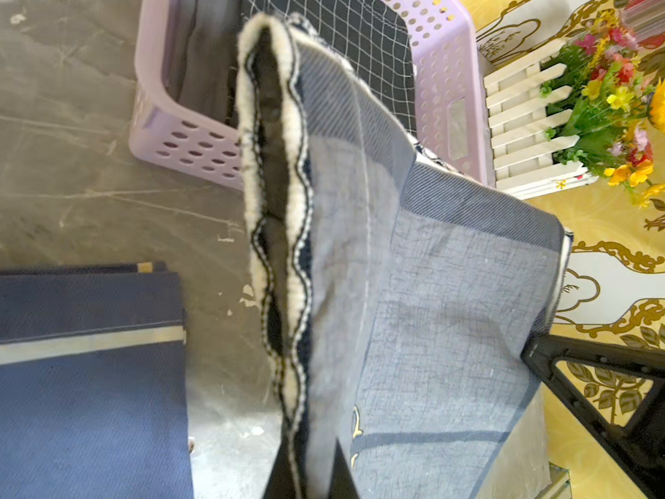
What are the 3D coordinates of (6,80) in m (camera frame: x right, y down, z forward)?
(-0.175, -0.085, 0.171)

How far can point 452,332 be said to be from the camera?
0.185 m

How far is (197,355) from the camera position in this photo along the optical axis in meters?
0.222

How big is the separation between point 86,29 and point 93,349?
0.181 m

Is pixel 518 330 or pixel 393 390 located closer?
pixel 393 390

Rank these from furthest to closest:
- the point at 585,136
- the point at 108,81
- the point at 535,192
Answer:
the point at 535,192
the point at 585,136
the point at 108,81

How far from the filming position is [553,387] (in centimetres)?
20.3

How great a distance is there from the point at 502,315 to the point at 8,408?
0.820 feet

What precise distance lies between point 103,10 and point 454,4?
1.165ft

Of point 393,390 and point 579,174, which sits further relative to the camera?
point 579,174

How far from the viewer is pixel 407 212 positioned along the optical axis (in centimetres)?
16.5

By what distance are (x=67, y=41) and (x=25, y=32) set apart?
0.020 metres

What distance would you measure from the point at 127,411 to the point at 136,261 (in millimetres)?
81

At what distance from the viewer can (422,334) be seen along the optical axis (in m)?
0.176

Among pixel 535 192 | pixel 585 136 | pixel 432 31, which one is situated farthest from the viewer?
pixel 535 192

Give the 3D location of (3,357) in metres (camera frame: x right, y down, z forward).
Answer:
(-0.151, 0.046, 0.144)

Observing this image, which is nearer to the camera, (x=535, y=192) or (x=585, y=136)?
(x=585, y=136)

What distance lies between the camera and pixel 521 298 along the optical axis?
203mm

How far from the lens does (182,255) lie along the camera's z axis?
22.5 cm

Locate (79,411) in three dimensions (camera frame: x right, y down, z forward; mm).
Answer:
(-129, 77, 164)

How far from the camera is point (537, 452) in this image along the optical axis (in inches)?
23.30

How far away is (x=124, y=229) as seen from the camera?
20.2 cm

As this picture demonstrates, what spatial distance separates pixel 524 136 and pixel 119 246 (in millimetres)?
618
